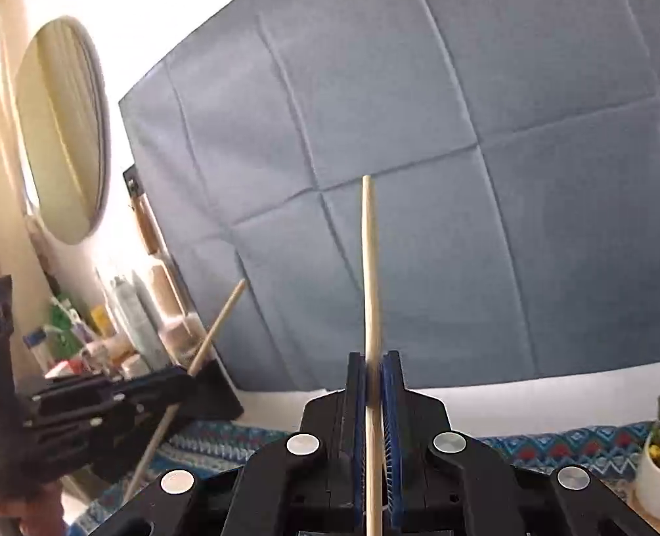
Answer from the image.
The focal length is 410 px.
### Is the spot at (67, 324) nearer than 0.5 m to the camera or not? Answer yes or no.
No

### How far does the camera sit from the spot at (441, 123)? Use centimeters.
Somewhere near 40 cm.

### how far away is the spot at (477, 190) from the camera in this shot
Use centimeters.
About 41 cm.

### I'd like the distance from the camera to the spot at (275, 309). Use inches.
Estimated at 25 in.

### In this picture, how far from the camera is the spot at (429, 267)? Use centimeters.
Estimated at 47 cm.

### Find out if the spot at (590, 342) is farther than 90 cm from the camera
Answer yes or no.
No

